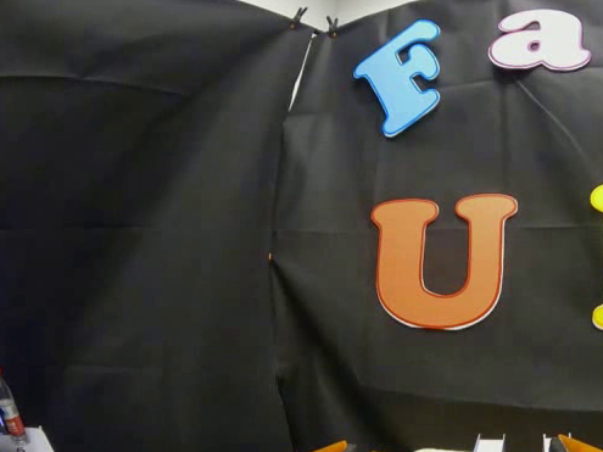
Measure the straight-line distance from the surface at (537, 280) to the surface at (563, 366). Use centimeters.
17.6 cm
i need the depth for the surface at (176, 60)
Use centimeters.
86.9 cm
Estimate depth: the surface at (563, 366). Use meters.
0.483 m
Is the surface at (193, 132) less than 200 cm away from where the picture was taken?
yep
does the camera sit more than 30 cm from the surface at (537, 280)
yep
